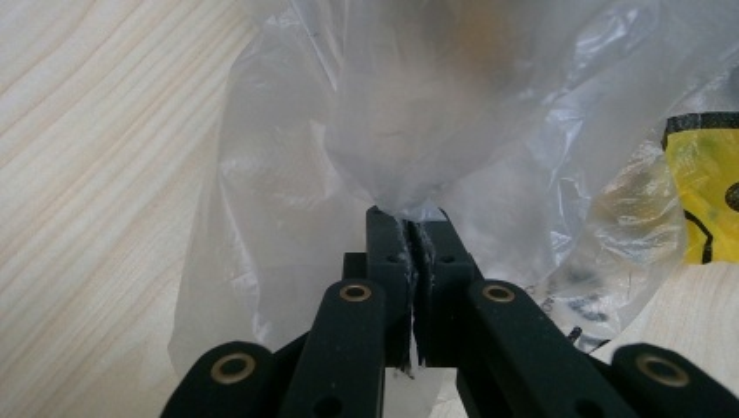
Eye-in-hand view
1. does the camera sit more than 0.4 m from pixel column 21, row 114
No.
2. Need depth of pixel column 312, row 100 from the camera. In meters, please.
0.158 m.
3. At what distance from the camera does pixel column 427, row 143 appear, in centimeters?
14.2 cm.
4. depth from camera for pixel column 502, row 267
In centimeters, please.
12.9 cm.
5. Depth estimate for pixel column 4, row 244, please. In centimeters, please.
13.7 cm.
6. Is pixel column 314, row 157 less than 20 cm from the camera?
Yes.
